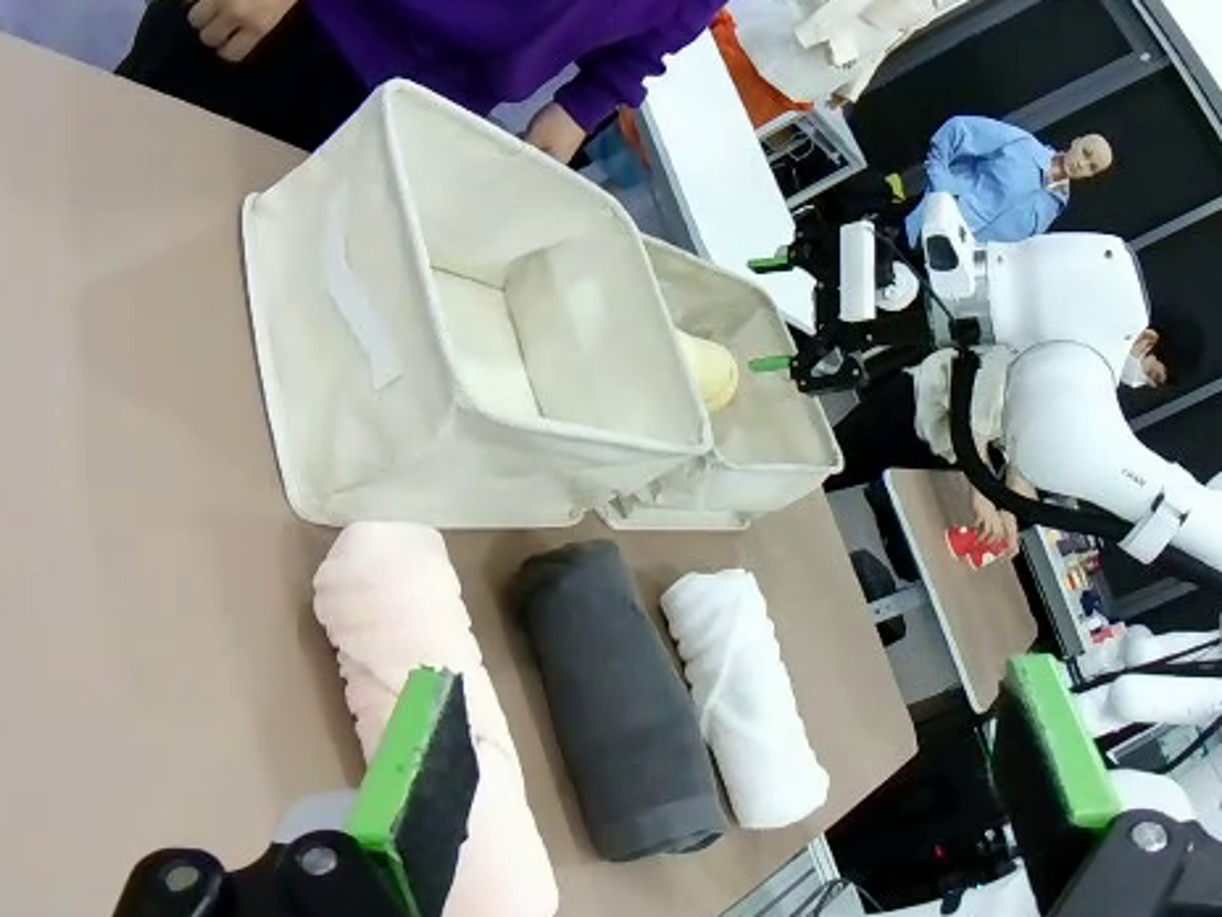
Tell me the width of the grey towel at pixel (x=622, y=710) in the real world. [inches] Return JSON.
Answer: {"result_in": 3.3}
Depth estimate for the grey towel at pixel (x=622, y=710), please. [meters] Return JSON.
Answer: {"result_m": 0.564}
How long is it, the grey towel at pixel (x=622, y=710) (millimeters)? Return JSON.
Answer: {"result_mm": 201}
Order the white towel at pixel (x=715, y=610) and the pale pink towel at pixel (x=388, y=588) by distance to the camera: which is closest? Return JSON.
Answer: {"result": "pale pink towel"}
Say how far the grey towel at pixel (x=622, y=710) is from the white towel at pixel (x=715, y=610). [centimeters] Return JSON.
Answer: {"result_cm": 18.2}
